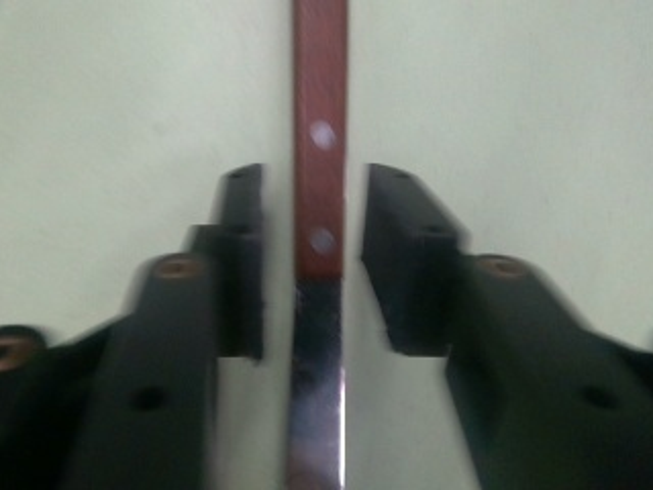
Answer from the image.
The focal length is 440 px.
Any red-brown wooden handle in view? Yes.
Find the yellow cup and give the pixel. Can't see any yellow cup.
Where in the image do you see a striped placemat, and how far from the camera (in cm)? Can't see any striped placemat.
